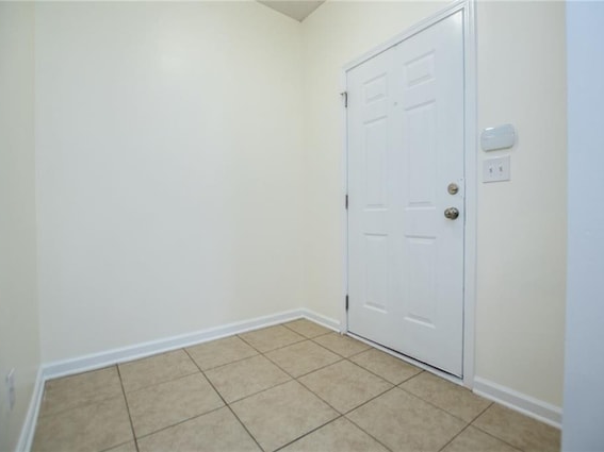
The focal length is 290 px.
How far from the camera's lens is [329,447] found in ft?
3.94

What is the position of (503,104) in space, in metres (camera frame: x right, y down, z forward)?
(1.02, -0.62, 1.44)

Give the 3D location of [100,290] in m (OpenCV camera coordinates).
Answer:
(-1.33, 0.43, 1.94)

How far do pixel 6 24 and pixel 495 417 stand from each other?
2.70 meters

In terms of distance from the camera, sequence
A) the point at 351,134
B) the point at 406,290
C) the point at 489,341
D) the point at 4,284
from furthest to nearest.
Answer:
the point at 351,134 > the point at 406,290 > the point at 489,341 > the point at 4,284

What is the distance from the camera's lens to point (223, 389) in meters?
1.63

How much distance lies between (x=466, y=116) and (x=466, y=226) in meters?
0.61

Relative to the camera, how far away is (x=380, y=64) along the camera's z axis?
205 centimetres

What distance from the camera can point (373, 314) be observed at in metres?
2.16

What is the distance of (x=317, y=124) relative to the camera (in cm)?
264

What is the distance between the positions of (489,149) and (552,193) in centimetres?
36

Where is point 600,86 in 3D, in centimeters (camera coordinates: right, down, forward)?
(86, -40, 81)

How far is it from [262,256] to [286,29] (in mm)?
2144

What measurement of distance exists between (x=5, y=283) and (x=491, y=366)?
2.18 meters

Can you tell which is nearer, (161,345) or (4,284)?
(4,284)

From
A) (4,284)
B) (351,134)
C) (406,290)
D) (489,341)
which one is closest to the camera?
(4,284)

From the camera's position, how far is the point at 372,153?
2153mm

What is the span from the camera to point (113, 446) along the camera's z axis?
1.24m

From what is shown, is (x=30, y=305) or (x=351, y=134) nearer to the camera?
(x=30, y=305)

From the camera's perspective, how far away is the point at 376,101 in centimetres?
210

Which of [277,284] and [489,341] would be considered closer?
[489,341]

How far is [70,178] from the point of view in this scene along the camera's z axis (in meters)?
1.85

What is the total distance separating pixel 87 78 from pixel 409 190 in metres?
2.20
